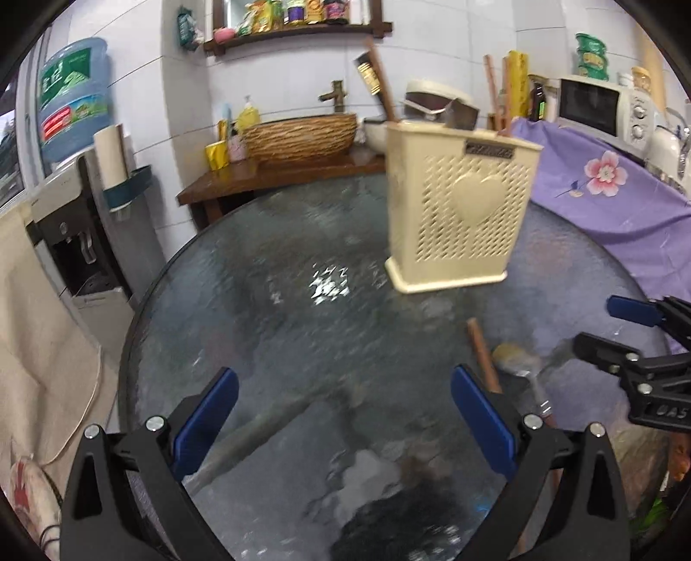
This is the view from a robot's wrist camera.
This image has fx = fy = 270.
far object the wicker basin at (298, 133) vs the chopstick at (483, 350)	the wicker basin
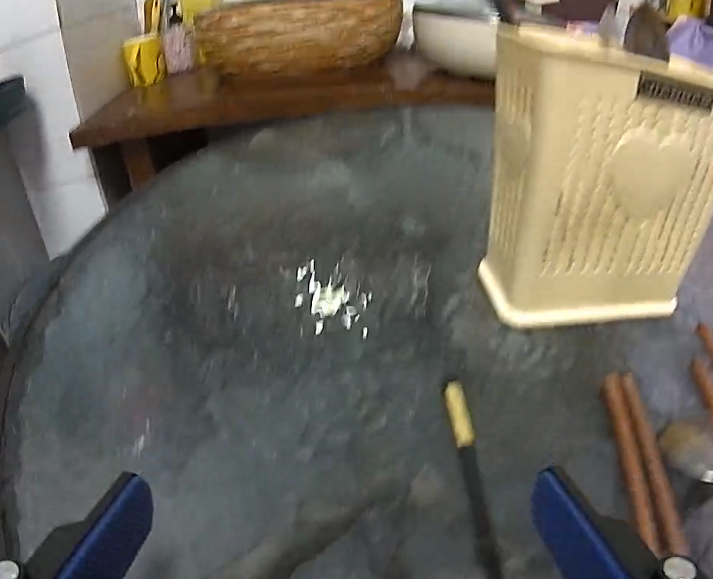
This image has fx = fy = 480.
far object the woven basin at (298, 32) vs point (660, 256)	the woven basin at (298, 32)
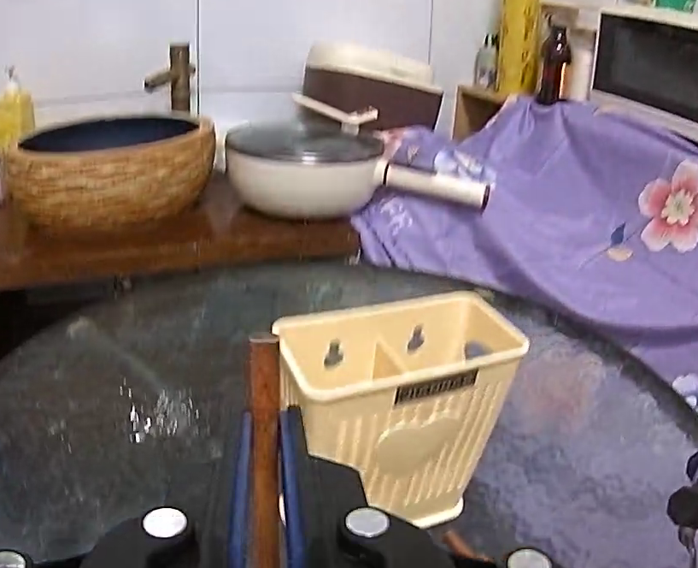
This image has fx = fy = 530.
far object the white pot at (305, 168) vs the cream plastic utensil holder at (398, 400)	the white pot
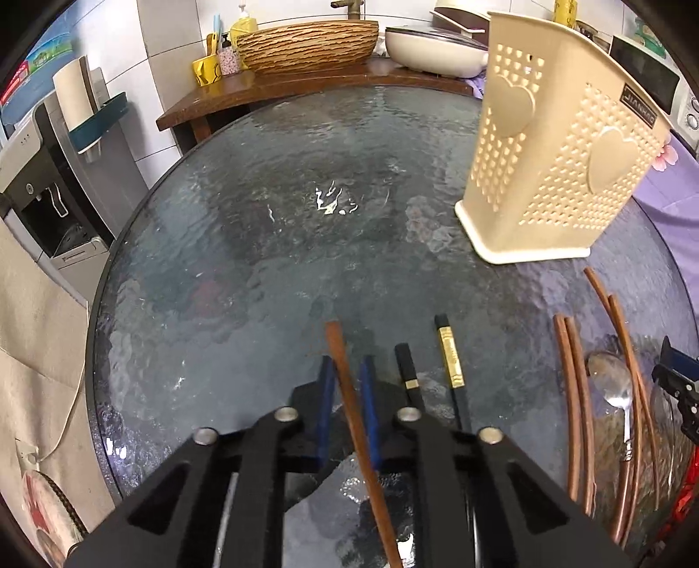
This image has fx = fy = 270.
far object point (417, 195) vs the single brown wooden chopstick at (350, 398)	point (417, 195)
